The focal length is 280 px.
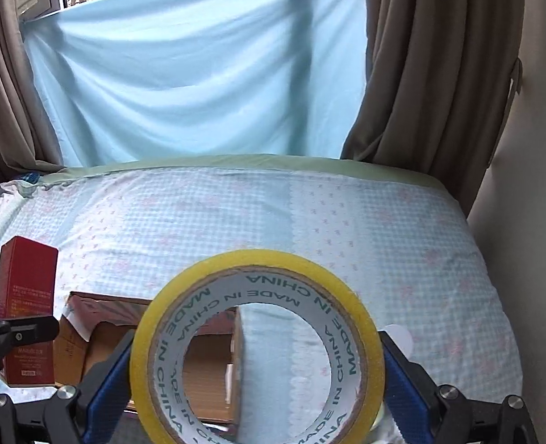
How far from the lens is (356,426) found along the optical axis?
7.4 centimetres

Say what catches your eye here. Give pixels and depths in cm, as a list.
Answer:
- pale blue sheet [193, 73]: 82.8 cm

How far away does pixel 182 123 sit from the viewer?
3.176ft

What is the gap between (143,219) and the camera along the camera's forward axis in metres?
0.64

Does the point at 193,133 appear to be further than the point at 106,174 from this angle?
Yes

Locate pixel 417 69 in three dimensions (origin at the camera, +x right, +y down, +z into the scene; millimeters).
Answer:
(378, -412, 564)

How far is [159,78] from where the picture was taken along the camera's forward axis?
2.735 ft

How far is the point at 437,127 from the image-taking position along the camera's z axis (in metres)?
0.71

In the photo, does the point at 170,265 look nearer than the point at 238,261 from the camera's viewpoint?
No

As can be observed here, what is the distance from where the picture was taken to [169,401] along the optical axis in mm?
81

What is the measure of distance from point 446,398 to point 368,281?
0.48 m

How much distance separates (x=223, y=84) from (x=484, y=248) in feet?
3.44

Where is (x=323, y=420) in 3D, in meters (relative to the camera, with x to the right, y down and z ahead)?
(0.021, 0.076, 0.085)

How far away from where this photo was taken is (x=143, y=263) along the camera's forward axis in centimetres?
54.2

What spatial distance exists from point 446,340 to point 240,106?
0.93m

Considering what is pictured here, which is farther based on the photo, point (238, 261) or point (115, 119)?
point (115, 119)

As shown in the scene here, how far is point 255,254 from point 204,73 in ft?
3.05

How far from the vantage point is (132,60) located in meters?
0.77
